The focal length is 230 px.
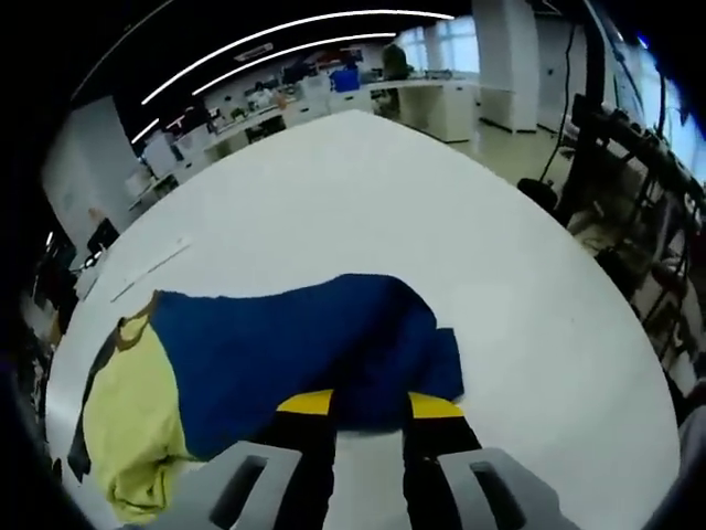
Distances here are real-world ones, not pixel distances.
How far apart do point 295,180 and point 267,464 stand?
378 millimetres

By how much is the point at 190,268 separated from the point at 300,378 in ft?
0.811

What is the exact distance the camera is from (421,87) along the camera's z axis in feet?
6.452

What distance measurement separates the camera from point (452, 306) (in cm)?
15.5

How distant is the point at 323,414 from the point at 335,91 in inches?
105.29

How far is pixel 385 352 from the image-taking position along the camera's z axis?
13.0 cm

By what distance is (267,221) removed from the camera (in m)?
0.275

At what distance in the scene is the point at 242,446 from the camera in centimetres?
5.3

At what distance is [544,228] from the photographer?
0.606 feet

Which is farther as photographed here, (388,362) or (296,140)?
(296,140)

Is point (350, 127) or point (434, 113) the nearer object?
point (350, 127)

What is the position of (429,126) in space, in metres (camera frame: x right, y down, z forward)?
(0.786, -1.928, 2.297)

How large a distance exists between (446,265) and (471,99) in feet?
9.807

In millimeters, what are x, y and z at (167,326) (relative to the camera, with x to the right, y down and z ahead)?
(-215, 45, 184)

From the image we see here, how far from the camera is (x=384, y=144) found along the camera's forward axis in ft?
1.258

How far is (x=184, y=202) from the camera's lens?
47.4cm

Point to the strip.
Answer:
(149, 271)

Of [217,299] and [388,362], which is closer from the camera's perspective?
[388,362]
